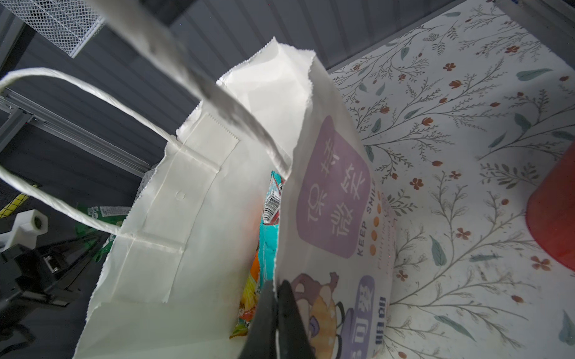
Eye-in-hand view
**The point at (459, 111) closer than the point at (412, 293)?**
No

**Determine the distance from the point at (412, 293) to the point at (407, 95).**
Around 12.1 inches

**depth from camera for the point at (407, 95)**
Around 15.2 inches

**Would the point at (458, 168) be farther from the viewpoint than the point at (83, 65)?**
No

**Let me know the depth of the point at (378, 315).**
Around 8.3 inches

**Using depth, how far is the point at (458, 168) from the point at (378, 315)?**
Around 8.7 inches

**please estimate depth for the point at (63, 299)**
Around 11.0 inches

